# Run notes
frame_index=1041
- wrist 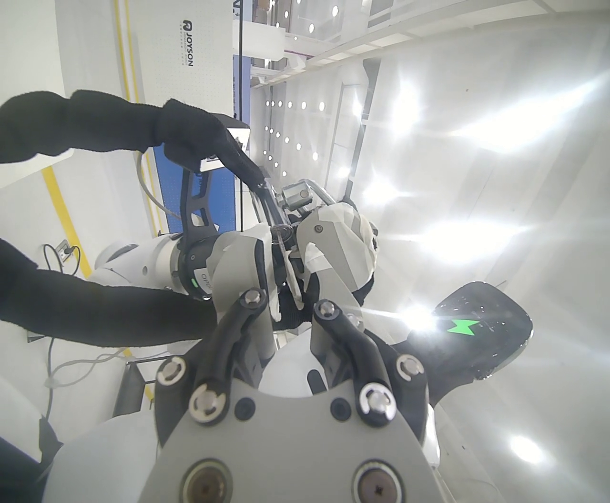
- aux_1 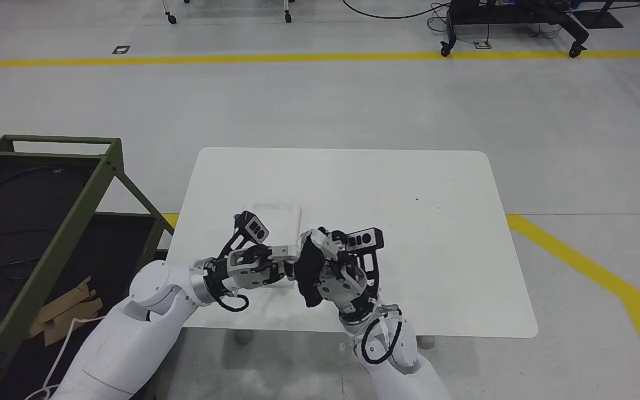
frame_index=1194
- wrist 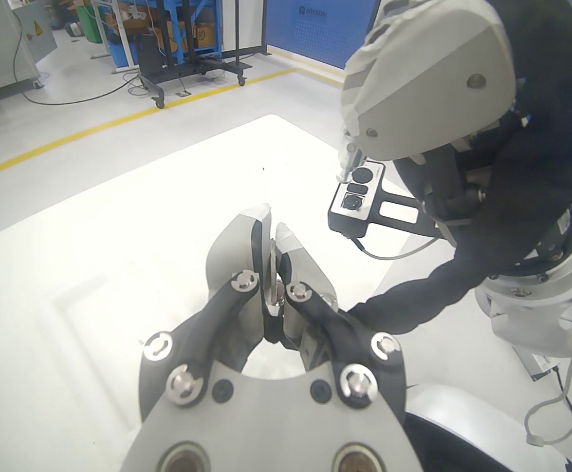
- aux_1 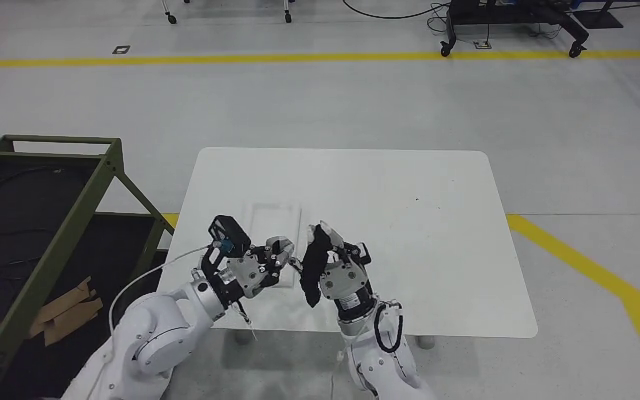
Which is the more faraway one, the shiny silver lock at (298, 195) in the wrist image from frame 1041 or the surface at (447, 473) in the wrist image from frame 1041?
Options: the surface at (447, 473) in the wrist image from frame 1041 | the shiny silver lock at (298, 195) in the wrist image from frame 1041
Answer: the surface at (447, 473) in the wrist image from frame 1041
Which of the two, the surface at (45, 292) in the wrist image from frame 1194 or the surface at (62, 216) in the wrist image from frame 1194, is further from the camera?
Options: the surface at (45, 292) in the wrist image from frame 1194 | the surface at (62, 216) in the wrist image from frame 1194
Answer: the surface at (62, 216) in the wrist image from frame 1194
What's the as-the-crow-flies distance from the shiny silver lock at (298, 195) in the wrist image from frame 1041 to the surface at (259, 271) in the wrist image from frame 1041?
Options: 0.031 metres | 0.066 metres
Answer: 0.066 metres
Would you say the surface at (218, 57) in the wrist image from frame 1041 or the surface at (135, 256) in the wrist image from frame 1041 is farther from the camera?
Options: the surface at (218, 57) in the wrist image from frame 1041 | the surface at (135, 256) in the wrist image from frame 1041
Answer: the surface at (218, 57) in the wrist image from frame 1041
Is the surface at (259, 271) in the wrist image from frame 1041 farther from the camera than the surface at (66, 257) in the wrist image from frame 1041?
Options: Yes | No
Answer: No
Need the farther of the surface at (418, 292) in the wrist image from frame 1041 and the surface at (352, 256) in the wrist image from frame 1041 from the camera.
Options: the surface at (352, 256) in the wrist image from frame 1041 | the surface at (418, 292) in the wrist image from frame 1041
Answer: the surface at (418, 292) in the wrist image from frame 1041
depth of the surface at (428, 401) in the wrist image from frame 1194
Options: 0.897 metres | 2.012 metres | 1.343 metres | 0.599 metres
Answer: 0.599 metres
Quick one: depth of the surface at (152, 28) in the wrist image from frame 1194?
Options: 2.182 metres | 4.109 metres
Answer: 2.182 metres
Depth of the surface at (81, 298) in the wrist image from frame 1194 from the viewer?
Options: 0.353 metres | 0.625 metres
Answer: 0.353 metres
